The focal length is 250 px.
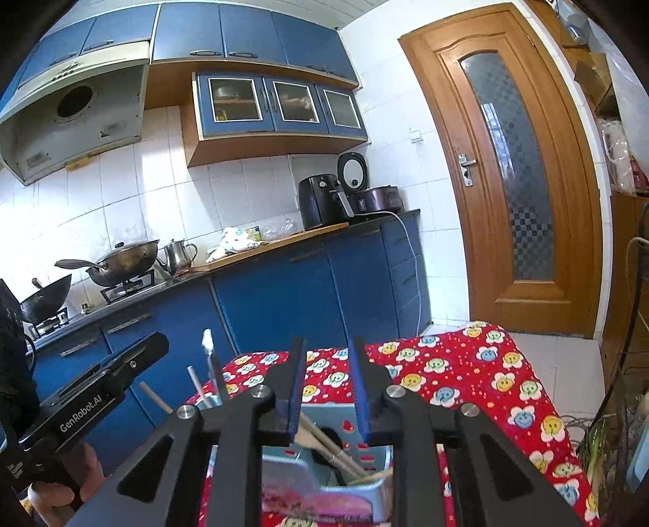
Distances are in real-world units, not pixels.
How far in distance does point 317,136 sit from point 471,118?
33.99 inches

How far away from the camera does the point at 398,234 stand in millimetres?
1310

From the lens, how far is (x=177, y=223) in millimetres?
1041

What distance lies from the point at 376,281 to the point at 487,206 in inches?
29.10

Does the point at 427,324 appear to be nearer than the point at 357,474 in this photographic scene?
No

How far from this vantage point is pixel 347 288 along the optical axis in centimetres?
107.2

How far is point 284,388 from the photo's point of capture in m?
0.08

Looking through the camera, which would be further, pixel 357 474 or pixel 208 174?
pixel 208 174

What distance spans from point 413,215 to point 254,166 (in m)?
0.99

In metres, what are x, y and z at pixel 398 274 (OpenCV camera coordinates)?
(0.401, -0.040, 1.317)

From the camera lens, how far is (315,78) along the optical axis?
1.12 metres

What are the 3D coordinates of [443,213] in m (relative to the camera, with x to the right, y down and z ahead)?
(0.693, -0.398, 1.312)

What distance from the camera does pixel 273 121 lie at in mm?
1013

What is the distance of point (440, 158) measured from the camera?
118.9 cm

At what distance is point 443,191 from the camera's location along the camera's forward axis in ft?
4.13

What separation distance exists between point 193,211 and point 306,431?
121.8 centimetres

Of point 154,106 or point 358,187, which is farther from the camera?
point 358,187
